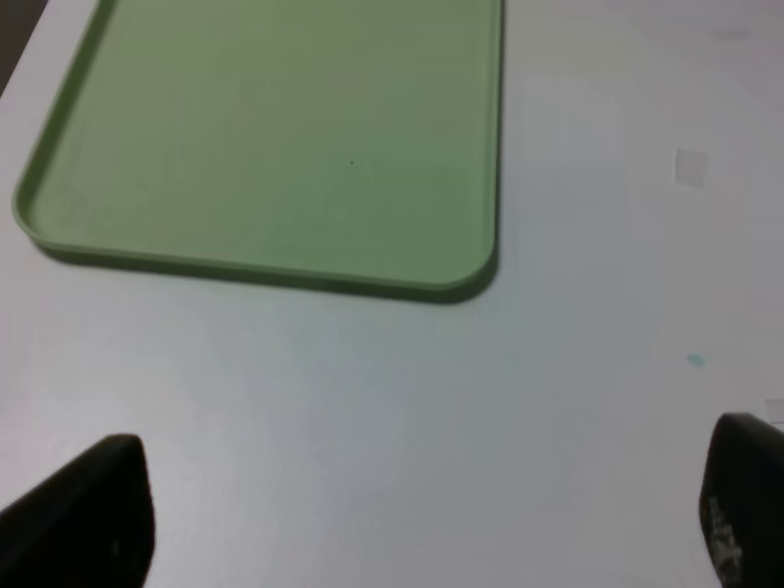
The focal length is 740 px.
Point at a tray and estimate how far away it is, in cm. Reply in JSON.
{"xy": [268, 134], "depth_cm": 45.3}
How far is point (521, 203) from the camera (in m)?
0.441
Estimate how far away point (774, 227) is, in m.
0.444
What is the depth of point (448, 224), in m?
0.427
